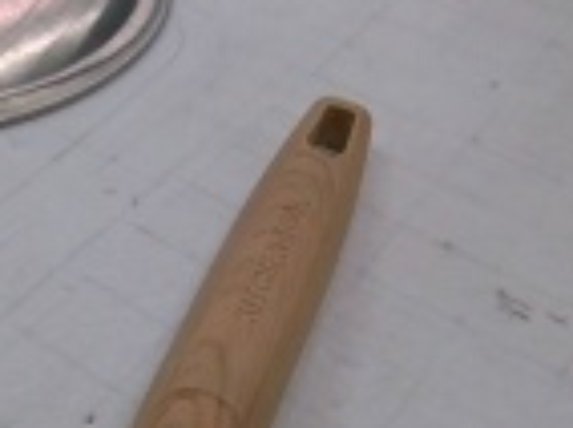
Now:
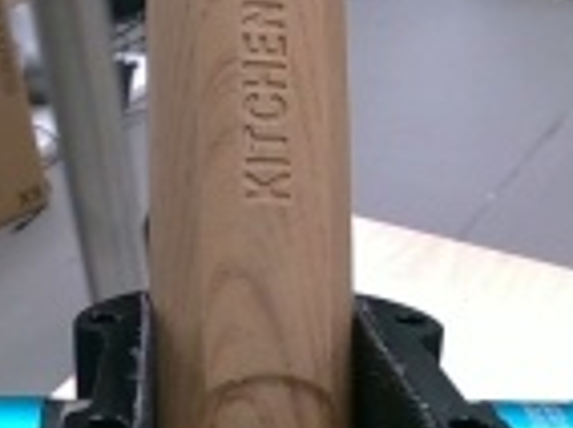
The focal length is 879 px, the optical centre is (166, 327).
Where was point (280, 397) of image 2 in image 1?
moved
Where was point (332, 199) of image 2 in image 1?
moved
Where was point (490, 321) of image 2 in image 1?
out of view
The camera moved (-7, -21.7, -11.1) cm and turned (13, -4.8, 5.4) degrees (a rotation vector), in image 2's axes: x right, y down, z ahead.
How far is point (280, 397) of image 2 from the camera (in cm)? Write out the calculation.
Match in image 1: it moved, so can't triangulate
Estimated depth ≈ 9.2 cm
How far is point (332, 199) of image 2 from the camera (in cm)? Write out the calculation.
Match in image 1: it moved, so can't triangulate
Estimated depth ≈ 9.4 cm
